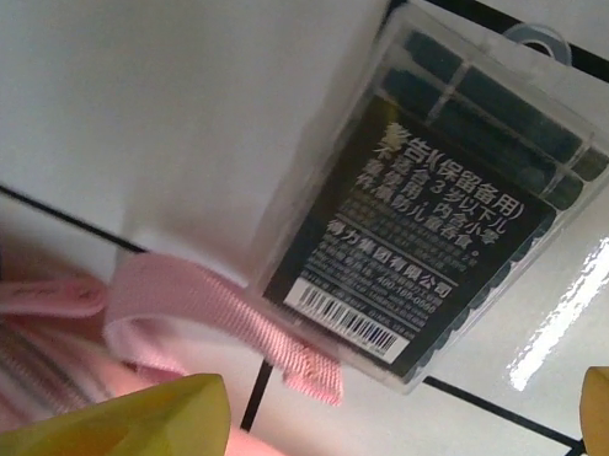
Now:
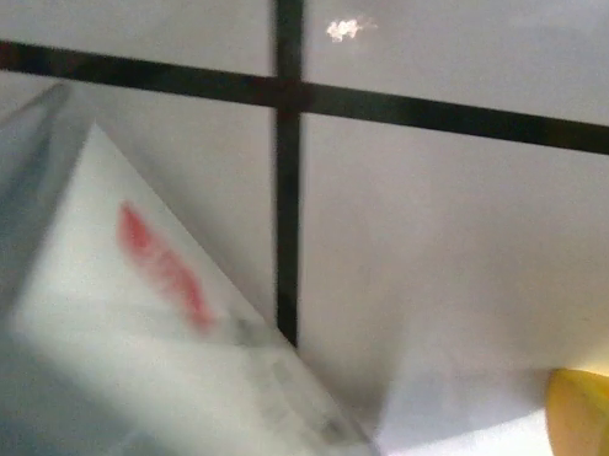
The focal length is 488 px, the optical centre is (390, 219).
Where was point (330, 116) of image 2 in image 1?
[424, 1]
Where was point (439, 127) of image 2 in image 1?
[486, 25]
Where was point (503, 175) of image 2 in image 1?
[516, 69]
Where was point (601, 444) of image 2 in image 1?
on the gripper
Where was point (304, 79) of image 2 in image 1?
out of view
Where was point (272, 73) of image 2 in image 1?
out of view
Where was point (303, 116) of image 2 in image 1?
out of view
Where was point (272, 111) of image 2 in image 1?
out of view
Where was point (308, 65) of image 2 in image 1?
out of view
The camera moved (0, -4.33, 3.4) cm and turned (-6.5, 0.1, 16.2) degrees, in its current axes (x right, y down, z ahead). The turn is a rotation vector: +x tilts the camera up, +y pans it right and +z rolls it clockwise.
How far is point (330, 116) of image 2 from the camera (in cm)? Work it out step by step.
In image 1: (424, 1)
Lens distortion: small
With the camera's turn undone = (424, 1) rotated by (6.5, -0.1, -16.2) degrees = (351, -69)
Shift in y = -69 - 116 = -185 px
Pixels from centre = -69 - 219 = -288 px
Depth = (focal length × move down - pixels from centre × move ahead) / shift = (488 × (-4.33) - (-288) × 3.4) / (-185) = (-2113.04 - (-979.2)) / (-185) = -1133.84 / (-185) = 6.1 cm
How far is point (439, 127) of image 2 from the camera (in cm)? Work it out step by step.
In image 1: (486, 25)
Lens distortion: small
With the camera's turn undone = (486, 25) rotated by (6.5, -0.1, -16.2) degrees = (421, -62)
Shift in y = -62 - 127 = -189 px
Pixels from centre = -62 - 219 = -281 px
Depth = (focal length × move down - pixels from centre × move ahead) / shift = (488 × (-4.33) - (-281) × 3.4) / (-189) = (-2113.04 - (-955.4)) / (-189) = -1157.64 / (-189) = 6.1 cm
